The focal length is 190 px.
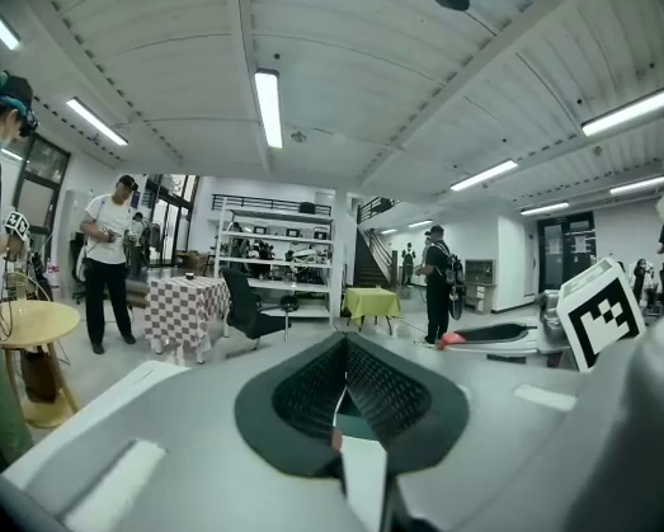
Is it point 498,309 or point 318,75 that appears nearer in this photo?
point 318,75

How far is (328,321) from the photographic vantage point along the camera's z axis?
10.922ft

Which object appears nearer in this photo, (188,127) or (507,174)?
(188,127)

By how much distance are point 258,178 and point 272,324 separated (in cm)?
299.9

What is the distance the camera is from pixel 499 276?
3477 millimetres

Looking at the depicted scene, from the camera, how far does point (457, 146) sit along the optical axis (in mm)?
2101

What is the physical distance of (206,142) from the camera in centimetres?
251.4

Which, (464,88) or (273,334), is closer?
(464,88)

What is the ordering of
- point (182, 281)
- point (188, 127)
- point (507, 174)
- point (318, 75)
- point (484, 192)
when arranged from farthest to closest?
1. point (484, 192)
2. point (507, 174)
3. point (188, 127)
4. point (182, 281)
5. point (318, 75)

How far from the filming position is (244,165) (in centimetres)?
337.9

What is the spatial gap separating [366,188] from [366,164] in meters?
0.75

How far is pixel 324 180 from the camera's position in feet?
12.07

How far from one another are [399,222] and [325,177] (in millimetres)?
2714

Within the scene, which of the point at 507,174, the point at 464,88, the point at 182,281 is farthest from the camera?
the point at 507,174

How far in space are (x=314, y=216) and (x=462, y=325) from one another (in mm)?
3374

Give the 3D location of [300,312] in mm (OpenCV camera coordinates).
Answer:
(-544, 807, 3268)

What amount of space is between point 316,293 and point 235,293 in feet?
7.48

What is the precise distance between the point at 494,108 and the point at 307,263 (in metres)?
3.29

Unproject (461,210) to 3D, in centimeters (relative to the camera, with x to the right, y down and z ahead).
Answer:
(352.7, -146.2, 440.0)

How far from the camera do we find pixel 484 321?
318.5 cm

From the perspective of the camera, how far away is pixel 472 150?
2102 mm

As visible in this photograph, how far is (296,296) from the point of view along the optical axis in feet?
12.38

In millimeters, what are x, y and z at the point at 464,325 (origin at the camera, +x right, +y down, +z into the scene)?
(2416, 1175, 3070)
